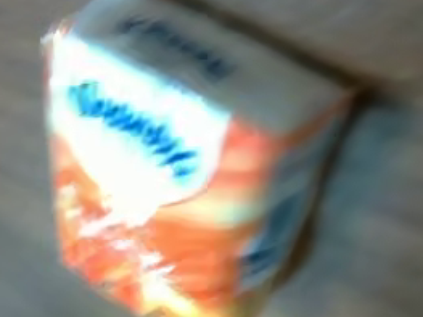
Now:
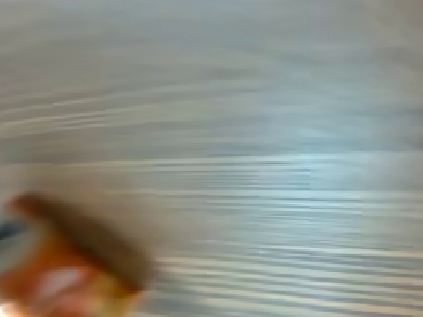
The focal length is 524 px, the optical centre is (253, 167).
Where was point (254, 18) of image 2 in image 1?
out of view
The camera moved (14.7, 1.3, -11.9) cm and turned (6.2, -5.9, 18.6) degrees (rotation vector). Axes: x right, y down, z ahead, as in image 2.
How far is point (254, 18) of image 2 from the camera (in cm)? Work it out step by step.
In image 1: out of view, so can't triangulate
Depth ≈ 12.9 cm
